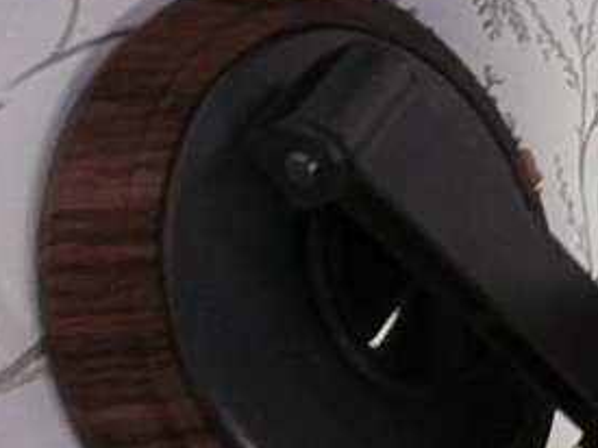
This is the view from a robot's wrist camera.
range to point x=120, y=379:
8 cm
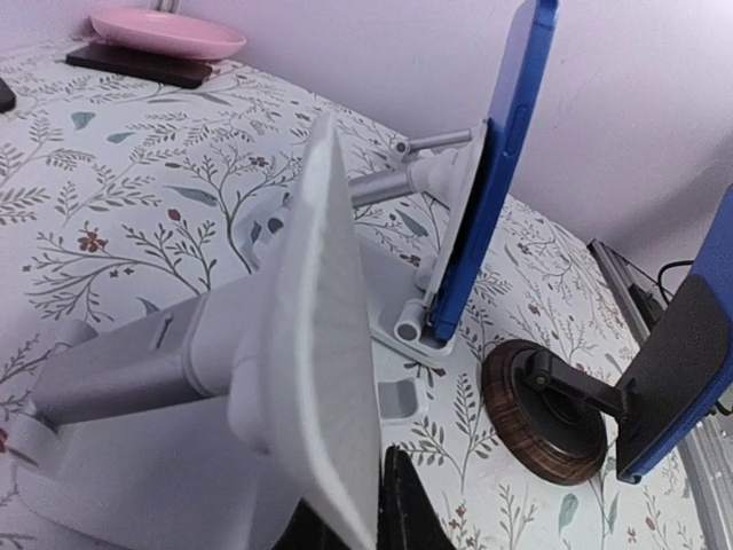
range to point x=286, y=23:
44 cm
